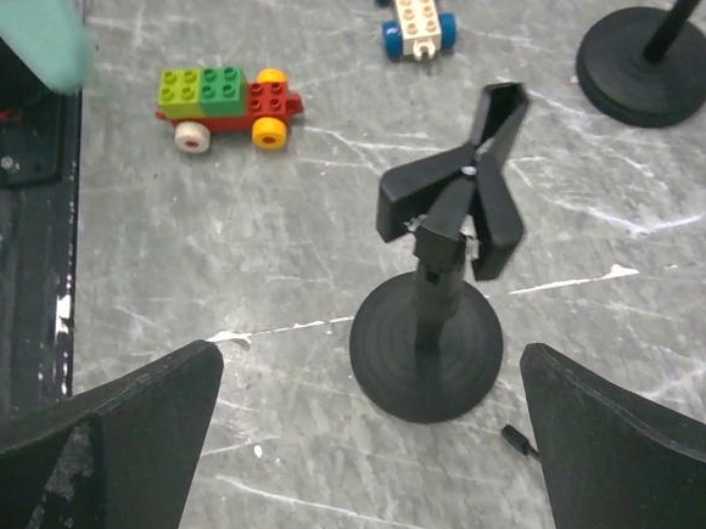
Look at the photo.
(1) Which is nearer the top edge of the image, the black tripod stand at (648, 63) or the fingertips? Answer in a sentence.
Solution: The black tripod stand at (648, 63) is nearer the top of the image than the fingertips.
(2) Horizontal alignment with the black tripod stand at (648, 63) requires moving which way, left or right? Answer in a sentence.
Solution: To bring the tool in line with the black tripod stand at (648, 63), nudge it right.
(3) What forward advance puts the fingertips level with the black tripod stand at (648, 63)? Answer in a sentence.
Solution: Measured along the approach axis, the fingertips are short of the black tripod stand at (648, 63) by 34.2 centimeters.
